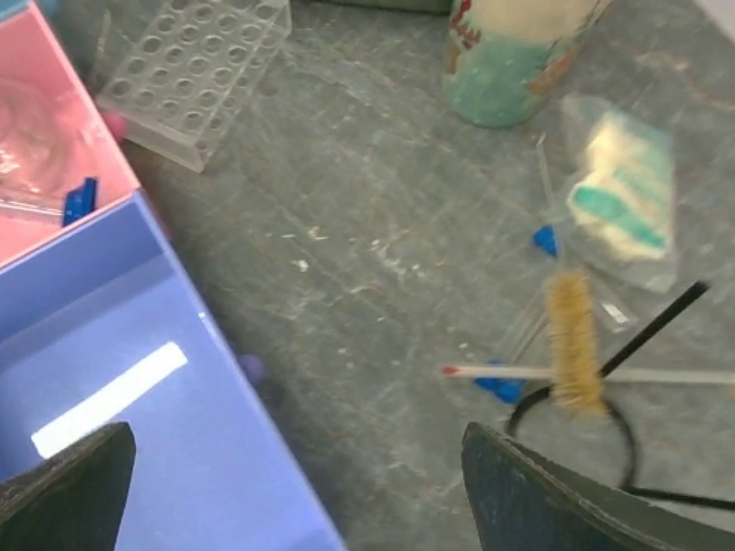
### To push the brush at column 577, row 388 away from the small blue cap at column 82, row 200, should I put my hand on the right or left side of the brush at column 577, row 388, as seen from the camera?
Left.

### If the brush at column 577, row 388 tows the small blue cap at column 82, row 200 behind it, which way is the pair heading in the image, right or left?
Right.

